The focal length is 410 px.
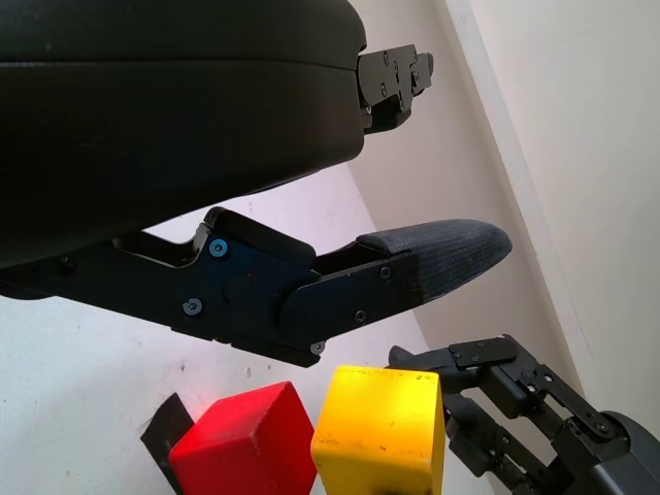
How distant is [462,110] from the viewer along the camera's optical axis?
0.462m

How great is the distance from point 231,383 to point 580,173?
0.497 meters

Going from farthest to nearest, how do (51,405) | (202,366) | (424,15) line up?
(424,15)
(202,366)
(51,405)

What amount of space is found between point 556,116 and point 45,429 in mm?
552

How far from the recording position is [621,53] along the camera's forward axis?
45.3cm

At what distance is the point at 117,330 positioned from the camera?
156 millimetres

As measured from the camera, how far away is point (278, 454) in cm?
15.3

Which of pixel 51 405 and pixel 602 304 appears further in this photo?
pixel 602 304

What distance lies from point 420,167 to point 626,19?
271mm

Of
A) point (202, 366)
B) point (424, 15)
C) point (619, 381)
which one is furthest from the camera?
point (619, 381)

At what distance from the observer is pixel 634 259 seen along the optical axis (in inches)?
20.78

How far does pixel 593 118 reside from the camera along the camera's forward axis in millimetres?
478

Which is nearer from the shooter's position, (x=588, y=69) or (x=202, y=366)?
(x=202, y=366)

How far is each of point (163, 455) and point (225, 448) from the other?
0.027 meters

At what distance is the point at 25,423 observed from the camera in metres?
0.120

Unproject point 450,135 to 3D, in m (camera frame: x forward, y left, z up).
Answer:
(0.475, -0.143, 0.127)

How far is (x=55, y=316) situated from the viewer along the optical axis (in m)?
0.138

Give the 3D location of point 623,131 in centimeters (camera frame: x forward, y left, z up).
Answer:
(47.9, -35.2, 13.4)

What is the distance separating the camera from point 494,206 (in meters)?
0.495

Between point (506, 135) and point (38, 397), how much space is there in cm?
47.2

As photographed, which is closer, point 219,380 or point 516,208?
point 219,380

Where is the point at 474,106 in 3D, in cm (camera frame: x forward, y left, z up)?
(45.9, -16.6, 15.6)

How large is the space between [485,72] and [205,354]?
41.1 cm
